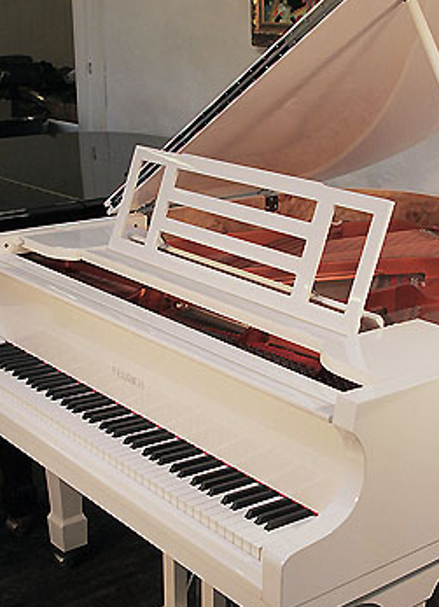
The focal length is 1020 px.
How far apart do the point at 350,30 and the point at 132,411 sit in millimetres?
930

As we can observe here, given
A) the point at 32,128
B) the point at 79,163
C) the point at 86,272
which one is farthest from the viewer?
the point at 32,128

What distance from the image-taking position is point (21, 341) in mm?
2581

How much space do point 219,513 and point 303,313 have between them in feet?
1.36

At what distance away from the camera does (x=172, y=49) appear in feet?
15.9

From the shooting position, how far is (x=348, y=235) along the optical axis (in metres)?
2.72

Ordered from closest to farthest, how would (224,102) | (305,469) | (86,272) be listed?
(305,469), (224,102), (86,272)

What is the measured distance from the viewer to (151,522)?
187 cm

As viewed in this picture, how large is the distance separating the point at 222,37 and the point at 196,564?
323cm

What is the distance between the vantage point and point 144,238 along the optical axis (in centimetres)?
254

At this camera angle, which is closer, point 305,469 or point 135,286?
point 305,469

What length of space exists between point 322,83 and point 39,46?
3.88m

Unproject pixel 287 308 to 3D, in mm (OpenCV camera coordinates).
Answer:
(132, 10, 1965)

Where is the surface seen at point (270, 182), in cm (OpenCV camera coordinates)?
(10, -24, 205)

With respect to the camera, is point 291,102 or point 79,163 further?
point 79,163

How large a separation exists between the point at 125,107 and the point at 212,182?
2.65 m

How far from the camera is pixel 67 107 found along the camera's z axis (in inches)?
225

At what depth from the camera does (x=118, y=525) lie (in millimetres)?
3177

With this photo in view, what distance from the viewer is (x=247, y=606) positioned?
1675mm

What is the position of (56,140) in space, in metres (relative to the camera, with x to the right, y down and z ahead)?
(-0.70, -0.70, 4.45)

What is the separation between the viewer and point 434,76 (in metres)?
2.41

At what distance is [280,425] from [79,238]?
101 cm

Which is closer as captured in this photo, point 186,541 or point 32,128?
point 186,541
